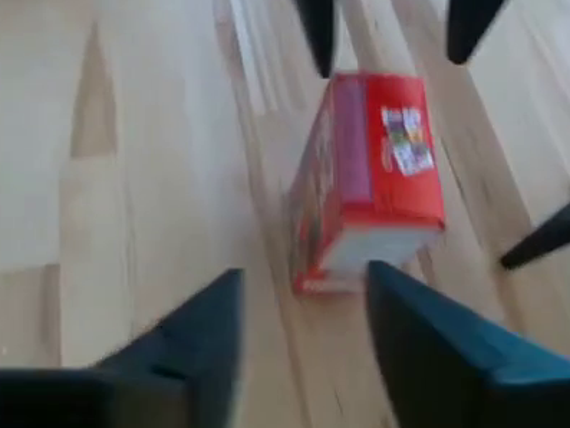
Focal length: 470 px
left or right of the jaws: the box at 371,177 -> right
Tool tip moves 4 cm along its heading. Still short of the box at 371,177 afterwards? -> Yes
